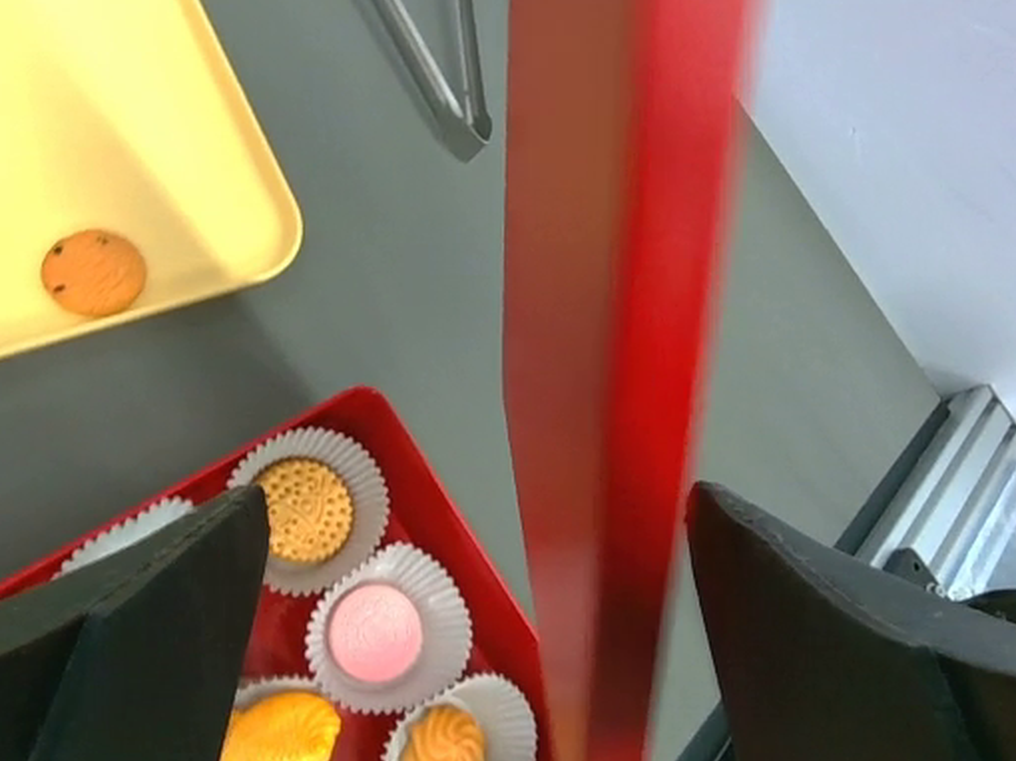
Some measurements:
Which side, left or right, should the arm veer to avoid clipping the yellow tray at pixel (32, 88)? right
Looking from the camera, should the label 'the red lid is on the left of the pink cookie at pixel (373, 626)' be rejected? yes
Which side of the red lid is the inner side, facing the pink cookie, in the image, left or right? left
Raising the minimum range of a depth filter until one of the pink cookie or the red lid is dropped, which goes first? the red lid
